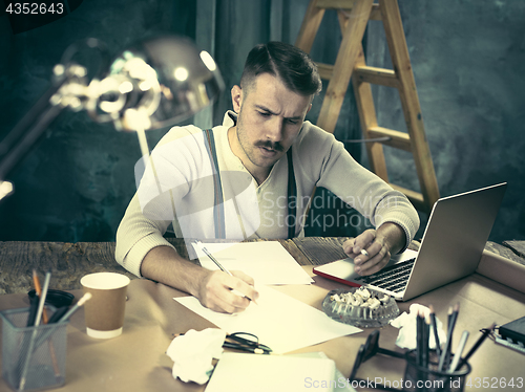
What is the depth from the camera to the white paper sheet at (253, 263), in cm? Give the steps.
Edges: (191, 243), (313, 281)
True span parallel to the image plane ≈ 30.2 cm
Span in the image = √((313 − 191)² + (281 − 243)²) = 128 px
Focal length ≈ 470 px
Distance from the camera = focal length × true span / span in the image = 470 × 30.2 / 128 = 110.9 cm
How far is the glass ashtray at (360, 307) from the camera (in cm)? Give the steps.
Edges: (322, 307), (398, 307)
True span parallel to the image plane ≈ 13.9 cm
Span in the image = 398 − 322 = 76 px
Distance from the camera = focal length × true span / span in the image = 470 × 13.9 / 76 = 86.0 cm
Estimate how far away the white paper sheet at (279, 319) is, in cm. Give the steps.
Edges: (174, 298), (361, 330)
True span parallel to the image plane ≈ 33.6 cm
Span in the image = √((361 − 174)² + (330 − 298)²) = 190 px
Distance from the camera = focal length × true span / span in the image = 470 × 33.6 / 190 = 83.1 cm
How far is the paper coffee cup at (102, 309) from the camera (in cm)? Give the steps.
Edges: (105, 272), (105, 338)
True span parallel to the image plane ≈ 10.5 cm
Span in the image = 338 − 272 = 66 px
Distance from the camera = focal length × true span / span in the image = 470 × 10.5 / 66 = 74.8 cm
